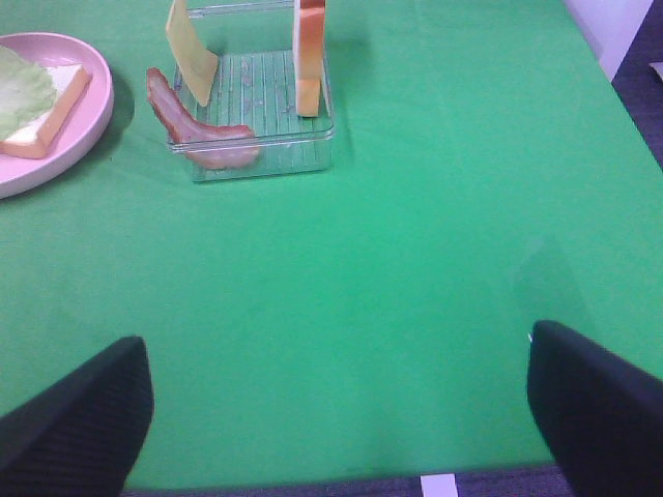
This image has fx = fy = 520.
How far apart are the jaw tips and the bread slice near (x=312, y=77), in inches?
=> 14.3 inches.
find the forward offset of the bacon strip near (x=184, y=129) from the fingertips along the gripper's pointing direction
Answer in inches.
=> 12.7 inches.
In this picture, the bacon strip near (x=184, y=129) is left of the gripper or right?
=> Left.
